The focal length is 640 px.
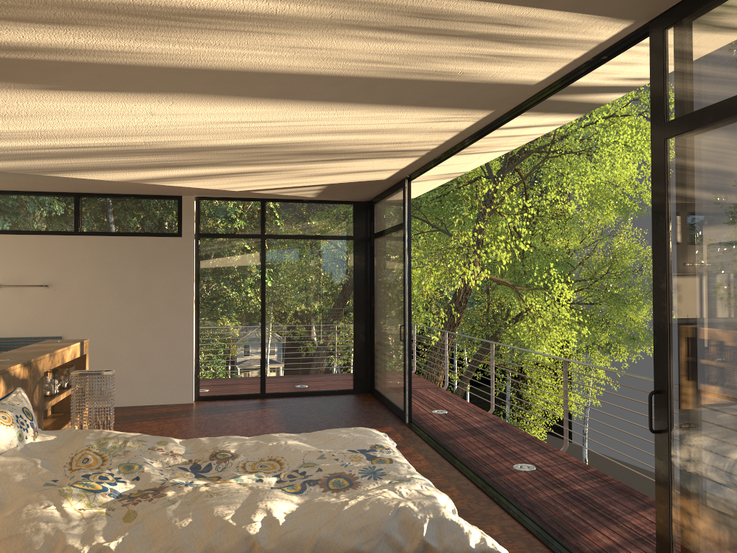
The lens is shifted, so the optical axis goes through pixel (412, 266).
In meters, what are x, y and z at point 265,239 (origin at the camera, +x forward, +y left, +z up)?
(7.95, 1.85, 0.34)

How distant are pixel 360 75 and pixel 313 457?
177 cm

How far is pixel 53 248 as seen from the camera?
23.7 feet

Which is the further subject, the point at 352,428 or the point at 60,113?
the point at 352,428

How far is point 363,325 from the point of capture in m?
8.24

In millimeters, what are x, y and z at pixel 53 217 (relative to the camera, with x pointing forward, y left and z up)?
(7323, 4137, 566)

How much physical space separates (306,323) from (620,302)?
11.8m

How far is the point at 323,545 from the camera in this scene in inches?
84.1

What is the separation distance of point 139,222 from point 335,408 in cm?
321

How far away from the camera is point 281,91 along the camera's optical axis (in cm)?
277

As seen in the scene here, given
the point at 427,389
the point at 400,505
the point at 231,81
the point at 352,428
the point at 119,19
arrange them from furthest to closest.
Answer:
the point at 427,389 > the point at 352,428 > the point at 231,81 > the point at 400,505 > the point at 119,19

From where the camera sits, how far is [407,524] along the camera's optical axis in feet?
7.41

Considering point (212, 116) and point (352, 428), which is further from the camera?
point (352, 428)

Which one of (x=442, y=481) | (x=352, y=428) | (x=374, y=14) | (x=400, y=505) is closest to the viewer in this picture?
(x=374, y=14)

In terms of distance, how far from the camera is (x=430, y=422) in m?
6.48

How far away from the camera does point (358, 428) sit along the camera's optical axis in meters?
3.59

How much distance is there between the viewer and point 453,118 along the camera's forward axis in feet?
12.8

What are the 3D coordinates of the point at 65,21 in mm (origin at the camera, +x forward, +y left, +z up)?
(1773, 969, 683)

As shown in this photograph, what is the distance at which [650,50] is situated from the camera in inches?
101

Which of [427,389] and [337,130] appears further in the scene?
[427,389]

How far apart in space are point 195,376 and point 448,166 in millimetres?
4055

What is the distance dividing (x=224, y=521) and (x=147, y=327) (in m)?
5.83

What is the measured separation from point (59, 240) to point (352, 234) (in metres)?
3.39
